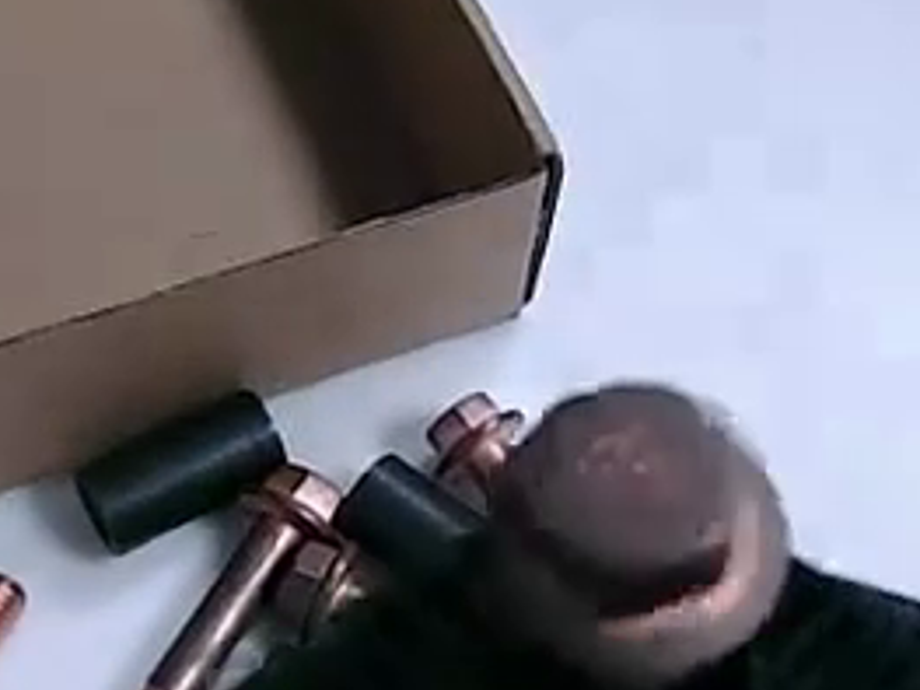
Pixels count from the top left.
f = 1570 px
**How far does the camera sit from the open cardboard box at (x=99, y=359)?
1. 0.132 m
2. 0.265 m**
2.

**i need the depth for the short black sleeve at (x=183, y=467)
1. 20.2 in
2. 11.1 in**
2.

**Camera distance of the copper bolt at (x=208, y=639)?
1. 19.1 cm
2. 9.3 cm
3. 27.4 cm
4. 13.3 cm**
3.

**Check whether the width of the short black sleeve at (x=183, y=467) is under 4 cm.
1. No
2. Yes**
2.

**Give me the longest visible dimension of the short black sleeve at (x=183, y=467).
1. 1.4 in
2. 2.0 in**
1.

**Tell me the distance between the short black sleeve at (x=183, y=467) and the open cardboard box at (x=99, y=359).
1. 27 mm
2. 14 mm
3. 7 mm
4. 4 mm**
1.

